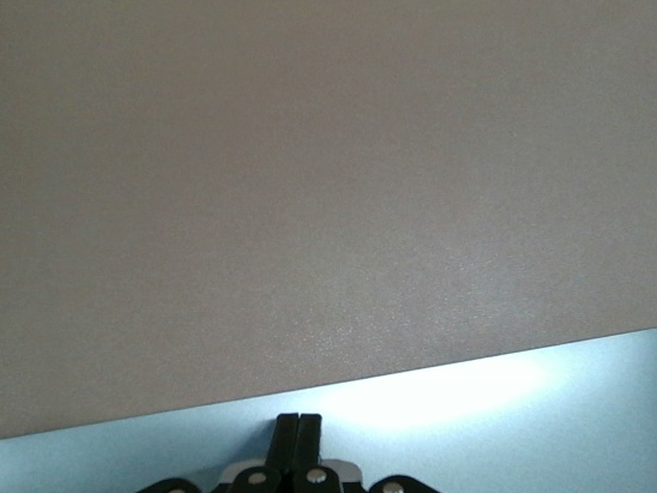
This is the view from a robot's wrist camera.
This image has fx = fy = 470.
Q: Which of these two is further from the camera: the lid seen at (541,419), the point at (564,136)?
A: the point at (564,136)
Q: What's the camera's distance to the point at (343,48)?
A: 0.232 metres
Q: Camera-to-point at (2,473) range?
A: 0.156 metres
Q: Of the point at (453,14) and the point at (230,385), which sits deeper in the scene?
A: the point at (453,14)
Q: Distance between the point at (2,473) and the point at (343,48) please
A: 0.226 metres
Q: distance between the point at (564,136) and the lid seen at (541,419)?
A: 0.138 metres
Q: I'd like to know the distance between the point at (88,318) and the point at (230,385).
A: 0.062 metres
